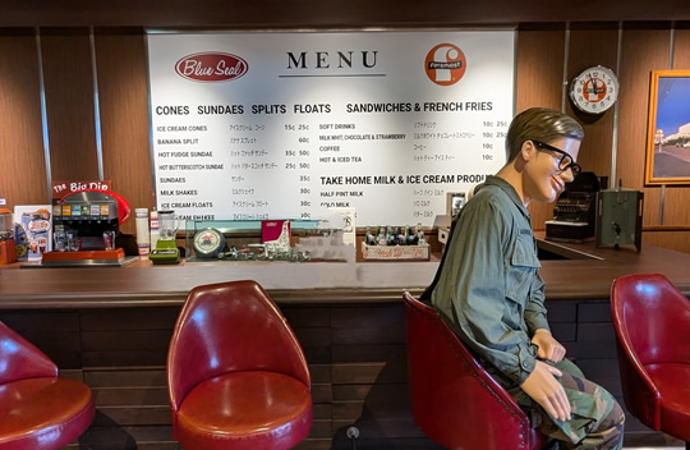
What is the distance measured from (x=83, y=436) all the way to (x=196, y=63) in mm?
2898

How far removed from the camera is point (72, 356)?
2238mm

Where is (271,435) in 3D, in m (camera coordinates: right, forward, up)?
(-0.20, 1.42, -0.56)

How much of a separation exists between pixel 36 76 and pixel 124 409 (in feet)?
10.0

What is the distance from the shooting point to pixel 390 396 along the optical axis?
2320mm

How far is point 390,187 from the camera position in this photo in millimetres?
4388

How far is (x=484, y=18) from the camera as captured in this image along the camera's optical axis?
13.8 feet

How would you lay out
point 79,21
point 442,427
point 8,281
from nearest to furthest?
point 442,427
point 8,281
point 79,21

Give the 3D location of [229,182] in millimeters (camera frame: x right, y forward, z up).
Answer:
(-910, 4334, 329)

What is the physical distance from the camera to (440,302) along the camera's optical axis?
5.03 ft

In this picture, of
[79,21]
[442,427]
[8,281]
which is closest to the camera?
[442,427]

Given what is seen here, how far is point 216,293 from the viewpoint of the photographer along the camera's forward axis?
71.9 inches

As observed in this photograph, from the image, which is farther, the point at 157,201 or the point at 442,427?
the point at 157,201

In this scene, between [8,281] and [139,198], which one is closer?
[8,281]

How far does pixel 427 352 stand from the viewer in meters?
1.57

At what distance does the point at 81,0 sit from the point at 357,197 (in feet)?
8.14

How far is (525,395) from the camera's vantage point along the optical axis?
1520 mm

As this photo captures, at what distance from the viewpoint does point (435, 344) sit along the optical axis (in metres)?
1.53

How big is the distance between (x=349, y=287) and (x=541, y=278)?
720 millimetres

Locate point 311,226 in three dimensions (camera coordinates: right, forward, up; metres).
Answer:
(-0.22, 3.61, -0.02)

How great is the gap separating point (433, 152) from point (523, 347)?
10.0ft

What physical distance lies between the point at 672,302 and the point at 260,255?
227 cm
